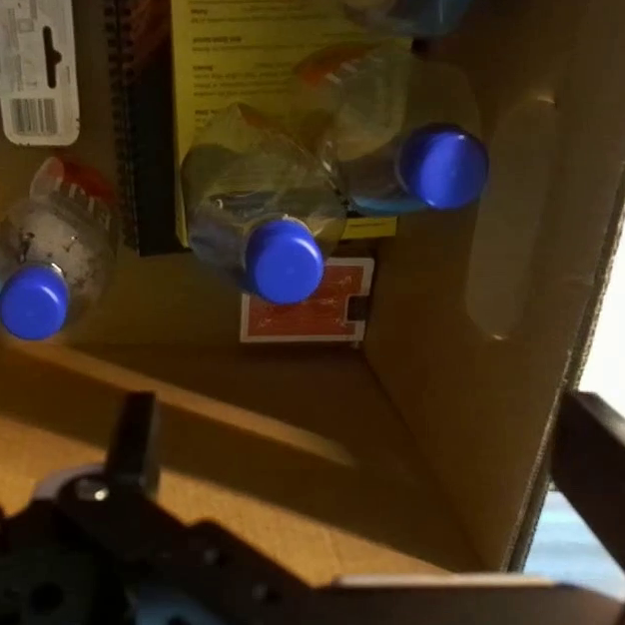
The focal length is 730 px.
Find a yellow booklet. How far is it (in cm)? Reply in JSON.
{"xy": [244, 31], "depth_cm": 41.8}
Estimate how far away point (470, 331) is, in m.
0.354
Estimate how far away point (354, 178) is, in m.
0.339
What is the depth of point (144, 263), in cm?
50.0
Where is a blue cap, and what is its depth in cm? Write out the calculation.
Pixel: (284, 256)
Edge pixels: (285, 219), (285, 304)
Size in pixels = 304 - 219 = 85 px
Physical size ≈ 3.4 cm
Depth = focal length × physical size / size in pixels = 730 × 3.4 / 85 = 29.2 cm
